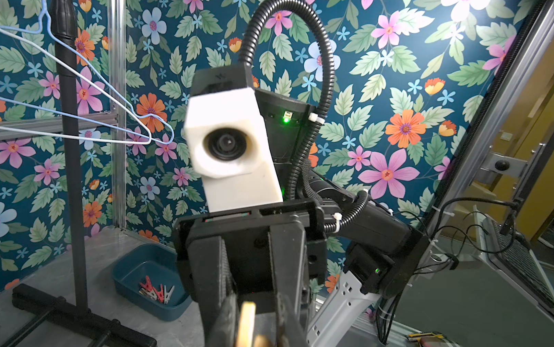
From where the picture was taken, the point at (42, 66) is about 51.1 cm away.
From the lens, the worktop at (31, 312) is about 51.6 cm away.
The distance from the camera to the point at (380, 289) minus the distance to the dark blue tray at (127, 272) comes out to -26.8 cm.
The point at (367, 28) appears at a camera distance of 54.5 cm.
